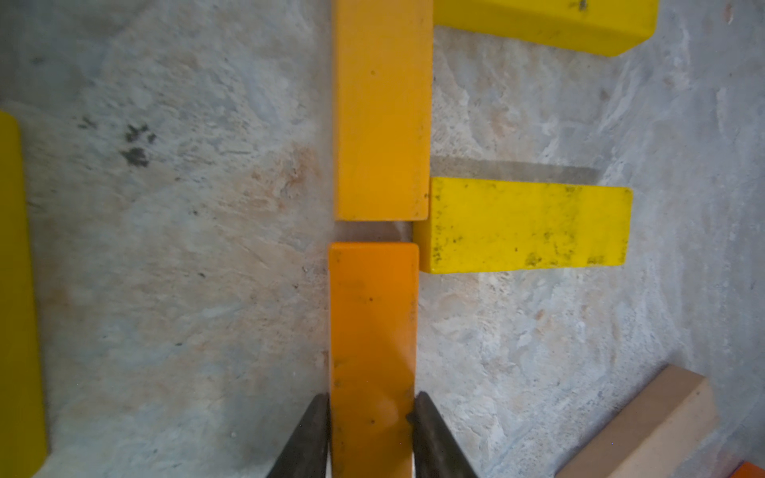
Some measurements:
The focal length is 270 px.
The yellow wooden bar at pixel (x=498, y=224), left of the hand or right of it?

That's right.

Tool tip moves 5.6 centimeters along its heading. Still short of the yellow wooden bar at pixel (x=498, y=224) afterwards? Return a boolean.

false

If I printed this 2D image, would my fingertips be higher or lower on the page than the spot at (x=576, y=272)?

In the 2D image, the fingertips appear lower than the spot at (x=576, y=272).

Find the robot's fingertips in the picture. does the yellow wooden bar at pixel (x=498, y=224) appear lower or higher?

The yellow wooden bar at pixel (x=498, y=224) is higher in the picture.

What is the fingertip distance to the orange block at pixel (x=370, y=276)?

About 1.8 inches from the orange block at pixel (x=370, y=276).

